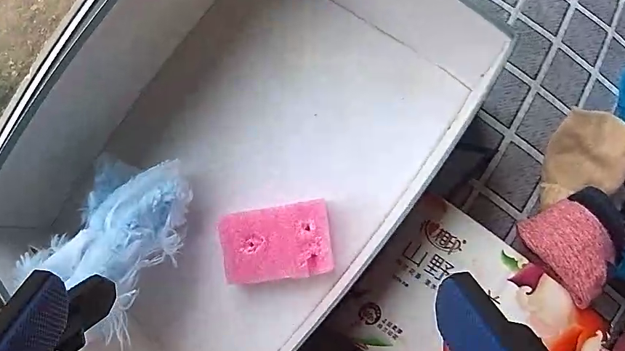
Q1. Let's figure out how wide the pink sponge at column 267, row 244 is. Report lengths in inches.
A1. 1.7

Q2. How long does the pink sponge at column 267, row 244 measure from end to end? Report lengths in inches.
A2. 2.7

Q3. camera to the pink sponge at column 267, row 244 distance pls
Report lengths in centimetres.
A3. 27.2

